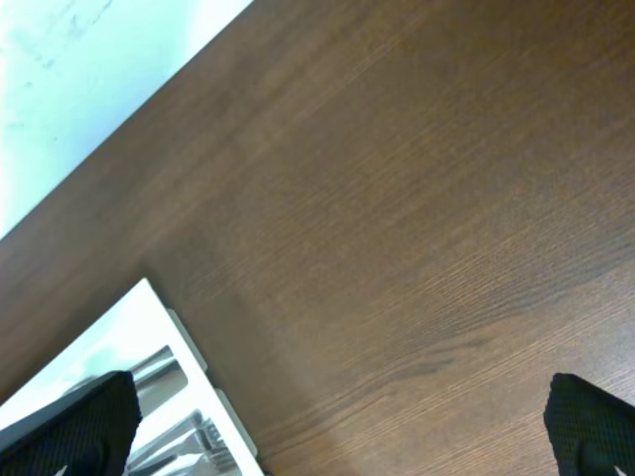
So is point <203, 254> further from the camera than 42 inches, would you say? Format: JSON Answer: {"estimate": false}
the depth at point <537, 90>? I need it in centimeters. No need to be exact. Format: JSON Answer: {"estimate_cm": 36}
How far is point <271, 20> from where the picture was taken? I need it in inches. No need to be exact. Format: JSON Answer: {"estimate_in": 18}
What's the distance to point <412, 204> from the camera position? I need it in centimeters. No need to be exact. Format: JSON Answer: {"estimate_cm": 40}
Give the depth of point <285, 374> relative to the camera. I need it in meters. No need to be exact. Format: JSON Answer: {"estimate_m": 0.44}
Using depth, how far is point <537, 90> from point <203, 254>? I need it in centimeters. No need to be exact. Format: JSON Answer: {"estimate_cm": 37}
